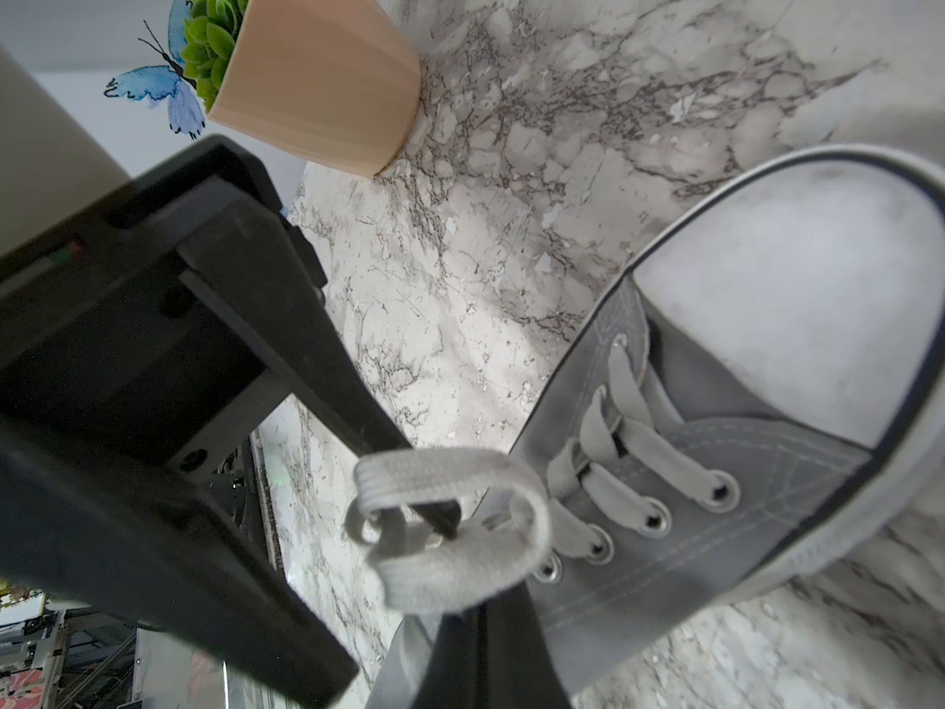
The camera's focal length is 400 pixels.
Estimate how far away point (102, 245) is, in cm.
7.0
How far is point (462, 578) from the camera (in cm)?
7.1
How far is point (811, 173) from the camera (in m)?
0.09
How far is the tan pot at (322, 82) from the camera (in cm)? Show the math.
Physical size ≈ 12.6 cm
Edge pixels: (236, 41), (417, 107)
Size in the image = sqrt((417 - 236)^2 + (107 - 41)^2) = 193 px
Depth = focal length * physical size / size in the image = 400 * 12.6 / 193 = 26.1 cm
